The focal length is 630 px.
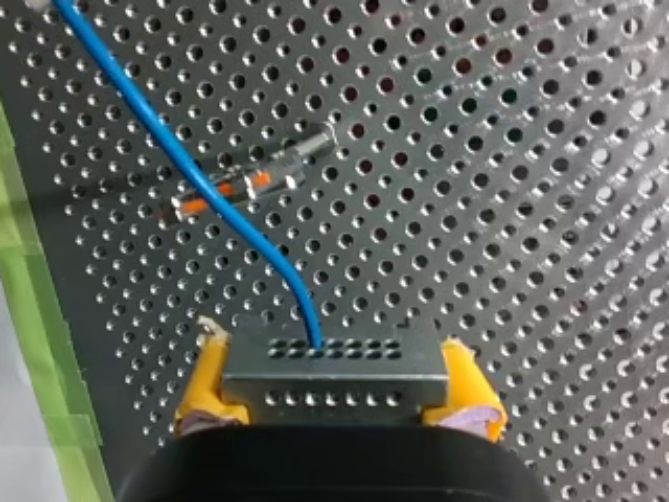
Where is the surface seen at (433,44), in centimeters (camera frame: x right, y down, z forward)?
(5.1, -10.5, 32.7)

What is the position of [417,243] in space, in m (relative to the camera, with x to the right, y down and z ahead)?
(0.047, -0.004, 0.358)

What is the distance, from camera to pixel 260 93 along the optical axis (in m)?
0.355

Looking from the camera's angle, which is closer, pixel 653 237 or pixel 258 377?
pixel 258 377

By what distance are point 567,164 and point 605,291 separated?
0.241ft

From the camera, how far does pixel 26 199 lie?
1.320ft

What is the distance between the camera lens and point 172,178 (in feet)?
1.237

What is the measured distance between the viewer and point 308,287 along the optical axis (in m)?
0.380

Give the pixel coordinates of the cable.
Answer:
[182,157]

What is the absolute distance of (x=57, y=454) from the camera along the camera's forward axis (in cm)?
46.1

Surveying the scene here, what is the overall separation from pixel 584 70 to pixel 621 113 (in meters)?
0.029

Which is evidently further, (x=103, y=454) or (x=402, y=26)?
(x=103, y=454)

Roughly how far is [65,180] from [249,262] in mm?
126

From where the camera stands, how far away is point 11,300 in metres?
0.428

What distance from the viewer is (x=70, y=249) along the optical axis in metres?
0.407

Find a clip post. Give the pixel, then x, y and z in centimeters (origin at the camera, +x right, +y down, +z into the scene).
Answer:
(254,183), at (-2.5, -2.1, 19.6)

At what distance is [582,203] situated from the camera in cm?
33.4

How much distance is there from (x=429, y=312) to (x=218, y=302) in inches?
5.20

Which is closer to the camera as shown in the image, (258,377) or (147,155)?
(258,377)

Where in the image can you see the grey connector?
[331,367]
